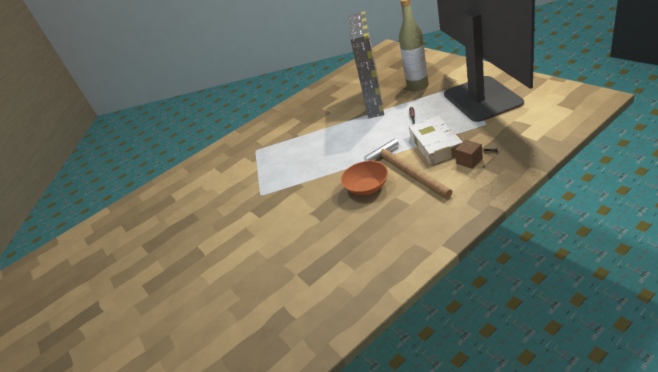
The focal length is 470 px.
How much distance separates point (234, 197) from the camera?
139.8cm

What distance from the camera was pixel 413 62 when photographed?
1.543m

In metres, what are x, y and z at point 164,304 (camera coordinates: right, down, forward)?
(-0.395, 0.286, 1.133)

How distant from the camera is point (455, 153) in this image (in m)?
1.244

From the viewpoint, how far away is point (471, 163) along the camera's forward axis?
1223 millimetres

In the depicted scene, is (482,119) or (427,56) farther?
(427,56)

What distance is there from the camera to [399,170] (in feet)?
4.273

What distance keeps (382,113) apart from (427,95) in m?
0.170

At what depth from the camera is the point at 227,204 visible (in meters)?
1.377

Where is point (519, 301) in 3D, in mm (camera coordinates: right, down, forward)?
(721, 436, 1788)

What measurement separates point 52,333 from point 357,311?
2.488 feet

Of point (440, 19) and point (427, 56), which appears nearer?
point (440, 19)

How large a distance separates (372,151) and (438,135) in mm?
190

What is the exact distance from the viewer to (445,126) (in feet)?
4.392

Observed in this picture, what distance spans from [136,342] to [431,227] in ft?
2.373

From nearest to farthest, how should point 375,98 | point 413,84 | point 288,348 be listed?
point 288,348
point 375,98
point 413,84

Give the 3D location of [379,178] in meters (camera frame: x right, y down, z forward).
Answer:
(0.138, -0.020, 1.284)

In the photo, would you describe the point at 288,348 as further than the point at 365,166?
No

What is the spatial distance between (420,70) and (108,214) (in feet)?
3.634

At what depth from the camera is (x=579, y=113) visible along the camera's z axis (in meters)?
1.302

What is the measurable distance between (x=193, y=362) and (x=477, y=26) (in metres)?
1.108

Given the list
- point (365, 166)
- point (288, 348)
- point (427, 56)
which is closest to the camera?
point (288, 348)

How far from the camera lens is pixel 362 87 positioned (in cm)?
147.8
